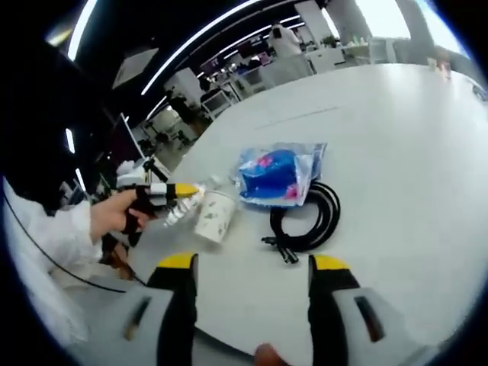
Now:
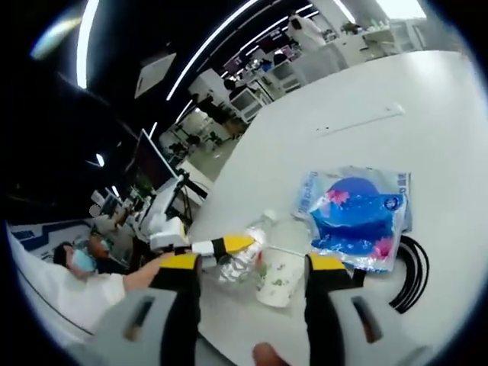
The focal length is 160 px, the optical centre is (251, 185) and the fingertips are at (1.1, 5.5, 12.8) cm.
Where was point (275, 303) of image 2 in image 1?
[207, 235]
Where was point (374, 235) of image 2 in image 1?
[286, 181]
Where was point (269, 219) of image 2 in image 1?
[213, 181]
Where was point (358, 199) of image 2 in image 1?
[278, 160]
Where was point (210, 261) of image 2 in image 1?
[162, 200]
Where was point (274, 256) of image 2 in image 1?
[208, 196]
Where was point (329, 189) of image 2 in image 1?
[260, 158]
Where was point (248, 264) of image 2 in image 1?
[191, 209]
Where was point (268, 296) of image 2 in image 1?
[202, 227]
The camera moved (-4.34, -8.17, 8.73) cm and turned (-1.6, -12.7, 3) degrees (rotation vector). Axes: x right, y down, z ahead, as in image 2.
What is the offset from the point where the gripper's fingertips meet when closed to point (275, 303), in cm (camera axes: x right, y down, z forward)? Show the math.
Same point in image 1: (207, 235)
Lens distortion: too large to triangulate
Depth by eye ≈ 16.9 cm
Right of the camera ≈ 3.3 cm
Down from the camera ≈ 15.8 cm
Offset = (right, down, depth) - fingertips = (3.3, 15.8, 16.9) - (1.1, 5.5, 12.8) = (2.2, 10.3, 4.1) cm
Is that point where the fingertips would close? no
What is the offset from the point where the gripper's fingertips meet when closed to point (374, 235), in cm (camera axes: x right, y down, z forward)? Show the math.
Same point in image 1: (286, 181)
Lens distortion: too large to triangulate
Depth by eye ≈ 14.7 cm
Right of the camera ≈ 15.3 cm
Down from the camera ≈ 6.1 cm
Offset = (right, down, depth) - fingertips = (15.3, 6.1, 14.7) - (1.1, 5.5, 12.8) = (14.2, 0.6, 1.9) cm
Is that point where the fingertips would close? no
